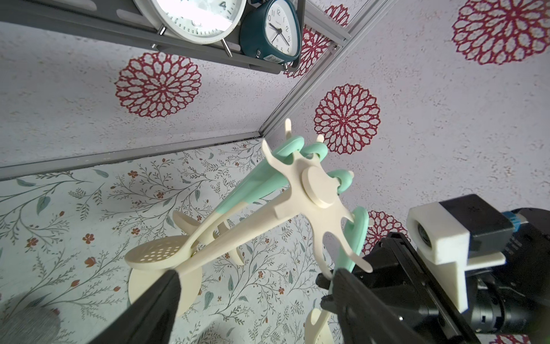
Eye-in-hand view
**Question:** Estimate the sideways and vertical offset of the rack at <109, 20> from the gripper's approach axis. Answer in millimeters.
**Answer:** Move 130 millimeters to the left and 121 millimeters up.

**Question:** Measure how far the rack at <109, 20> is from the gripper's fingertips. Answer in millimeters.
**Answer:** Estimated at 226 millimeters.

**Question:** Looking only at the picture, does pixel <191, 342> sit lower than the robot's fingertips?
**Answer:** Yes.

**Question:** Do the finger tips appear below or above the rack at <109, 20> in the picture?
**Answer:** In the picture, the finger tips are below the rack at <109, 20>.

